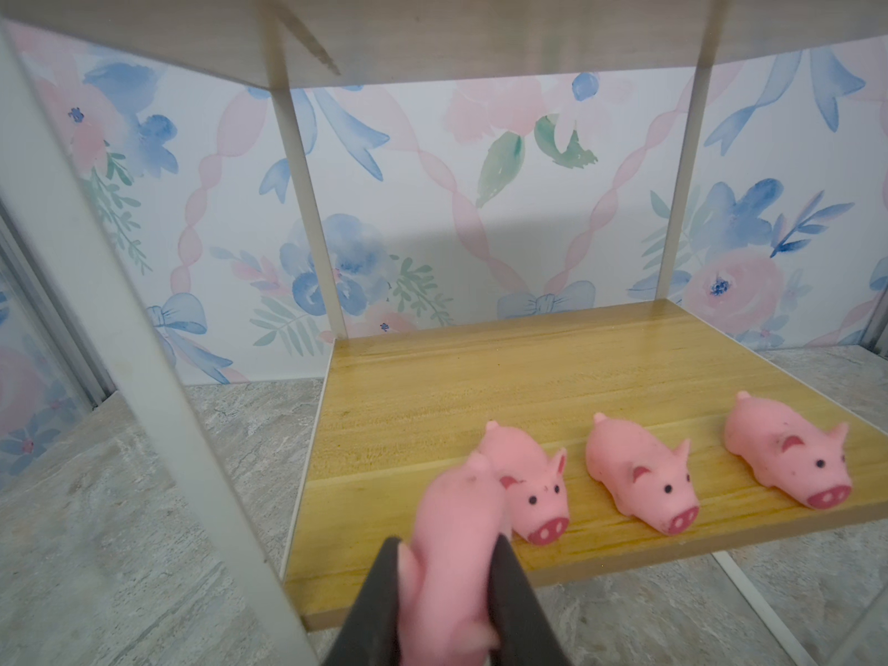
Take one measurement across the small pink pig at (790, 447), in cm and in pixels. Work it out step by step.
True span ≈ 3.1 cm
Edges: (778, 487), (801, 416)
Apparent span = √((801 − 778)² + (487 − 416)²) = 75 px
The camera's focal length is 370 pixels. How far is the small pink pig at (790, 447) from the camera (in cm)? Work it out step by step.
Depth = focal length × true span / apparent span = 370 × 3.1 / 75 = 15.3 cm
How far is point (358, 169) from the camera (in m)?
0.467
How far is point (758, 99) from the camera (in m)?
0.442
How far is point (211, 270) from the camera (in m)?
0.516
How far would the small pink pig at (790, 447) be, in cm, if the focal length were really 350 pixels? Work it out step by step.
Depth = focal length × true span / apparent span = 350 × 3.1 / 75 = 14.5 cm
